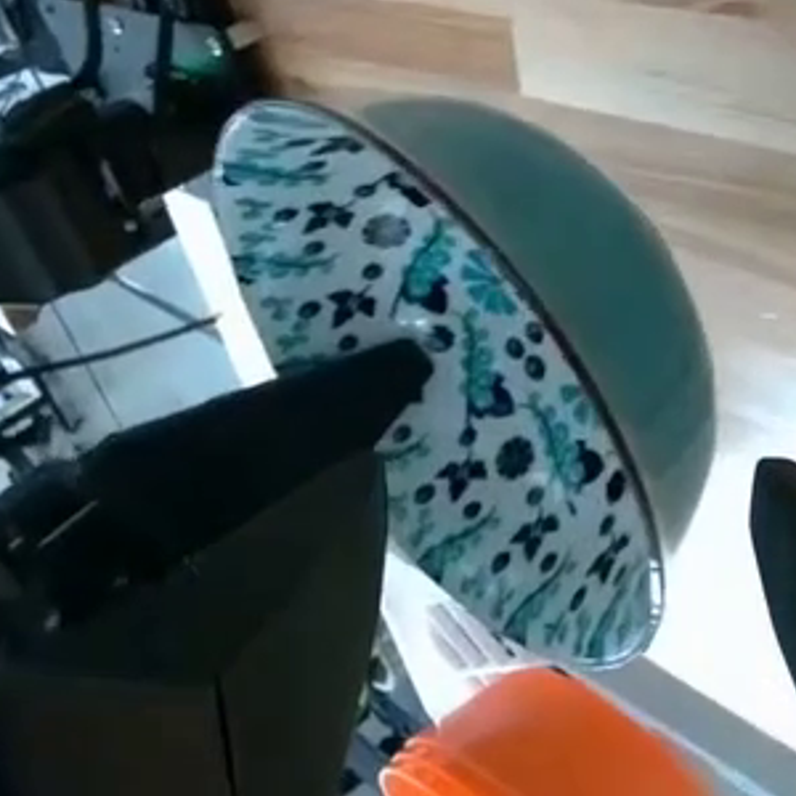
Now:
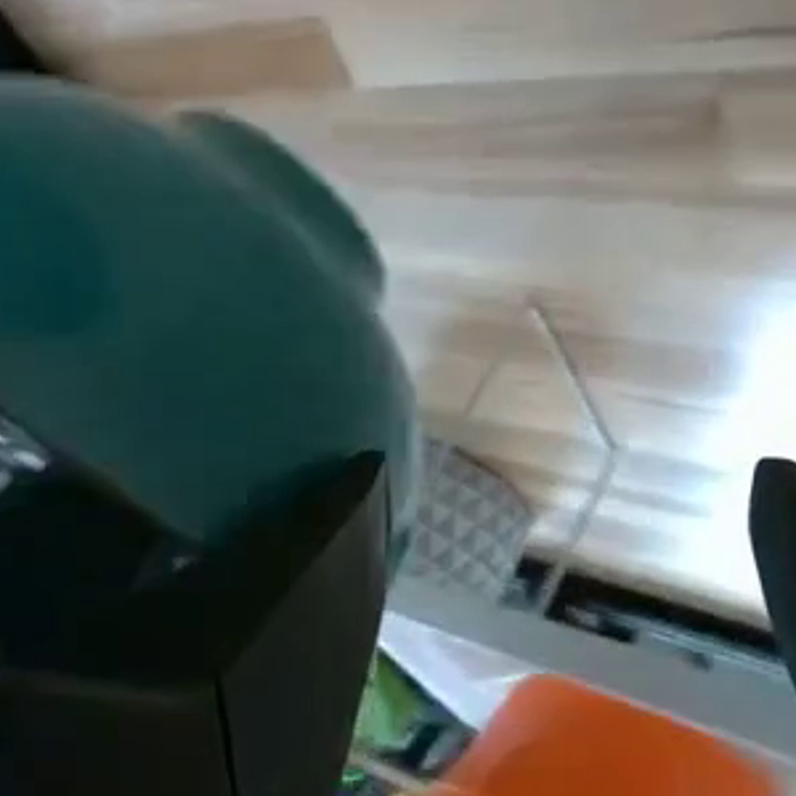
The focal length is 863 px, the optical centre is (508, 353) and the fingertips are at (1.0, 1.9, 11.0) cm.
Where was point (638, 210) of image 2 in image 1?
[744, 279]
